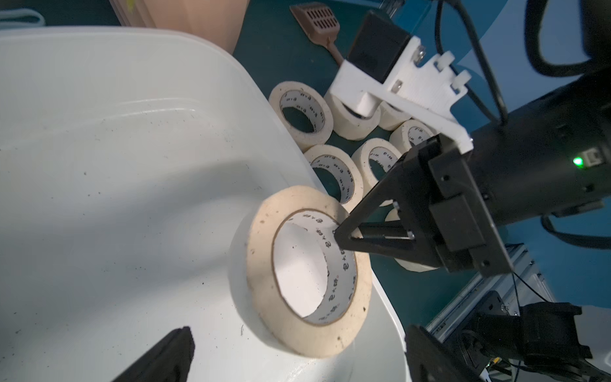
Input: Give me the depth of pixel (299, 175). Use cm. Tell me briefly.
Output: Around 26.4 centimetres.
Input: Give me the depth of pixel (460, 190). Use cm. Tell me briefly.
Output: Around 11.8 centimetres.
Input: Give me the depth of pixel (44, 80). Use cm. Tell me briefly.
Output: Around 20.9 centimetres.
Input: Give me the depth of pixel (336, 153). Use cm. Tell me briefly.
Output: Around 35.2 centimetres.
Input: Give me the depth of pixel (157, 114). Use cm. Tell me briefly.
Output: Around 28.1 centimetres.
